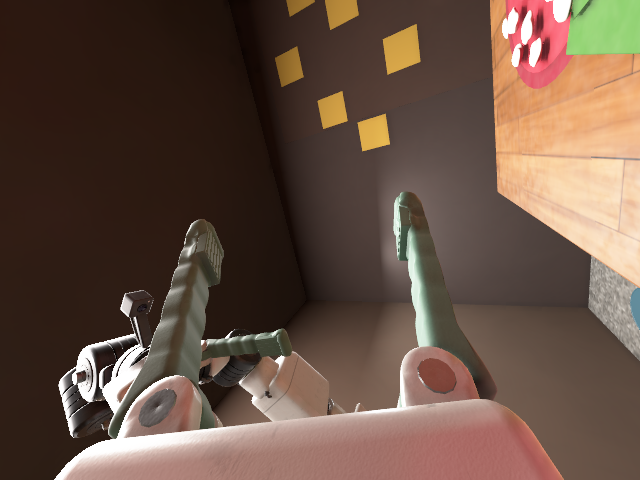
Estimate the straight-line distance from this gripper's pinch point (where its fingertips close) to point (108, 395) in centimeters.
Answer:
29.1

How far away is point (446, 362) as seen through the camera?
6.7cm

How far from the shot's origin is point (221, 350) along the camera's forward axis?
316mm

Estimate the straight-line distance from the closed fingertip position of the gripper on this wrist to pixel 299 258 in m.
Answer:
2.92

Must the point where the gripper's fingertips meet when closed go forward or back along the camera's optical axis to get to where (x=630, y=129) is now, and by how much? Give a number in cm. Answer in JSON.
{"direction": "forward", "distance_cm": 19.1}

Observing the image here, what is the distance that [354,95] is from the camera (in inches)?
87.48

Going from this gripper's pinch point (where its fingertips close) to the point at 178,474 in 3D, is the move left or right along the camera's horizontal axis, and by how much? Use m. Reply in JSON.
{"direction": "left", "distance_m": 0.016}

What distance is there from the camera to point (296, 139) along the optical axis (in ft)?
8.47

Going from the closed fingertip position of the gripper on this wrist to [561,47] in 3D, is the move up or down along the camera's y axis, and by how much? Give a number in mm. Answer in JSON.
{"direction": "up", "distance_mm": 405}

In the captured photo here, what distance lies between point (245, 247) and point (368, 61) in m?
1.98

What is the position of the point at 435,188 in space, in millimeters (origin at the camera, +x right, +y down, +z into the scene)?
(1041, -464, 2197)

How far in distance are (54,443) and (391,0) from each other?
134.97 inches

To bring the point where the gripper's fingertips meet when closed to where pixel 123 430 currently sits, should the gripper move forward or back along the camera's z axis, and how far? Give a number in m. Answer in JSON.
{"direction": "back", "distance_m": 0.113}

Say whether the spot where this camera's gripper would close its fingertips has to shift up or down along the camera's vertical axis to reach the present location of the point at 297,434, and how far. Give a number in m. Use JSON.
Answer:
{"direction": "down", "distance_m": 0.050}

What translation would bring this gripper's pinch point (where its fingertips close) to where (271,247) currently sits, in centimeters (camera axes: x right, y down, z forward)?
(-52.3, 9.3, 250.4)

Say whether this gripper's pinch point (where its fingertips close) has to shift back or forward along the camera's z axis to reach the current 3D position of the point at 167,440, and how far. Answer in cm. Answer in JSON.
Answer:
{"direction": "back", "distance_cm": 12.4}

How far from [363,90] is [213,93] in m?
1.33

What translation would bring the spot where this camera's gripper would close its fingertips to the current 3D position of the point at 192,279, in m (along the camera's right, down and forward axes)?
(-0.053, 0.030, -0.054)

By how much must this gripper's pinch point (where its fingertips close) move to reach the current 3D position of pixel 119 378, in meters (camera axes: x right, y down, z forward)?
(-0.215, 0.166, 0.098)

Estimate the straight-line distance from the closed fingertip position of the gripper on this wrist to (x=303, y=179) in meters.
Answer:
2.62
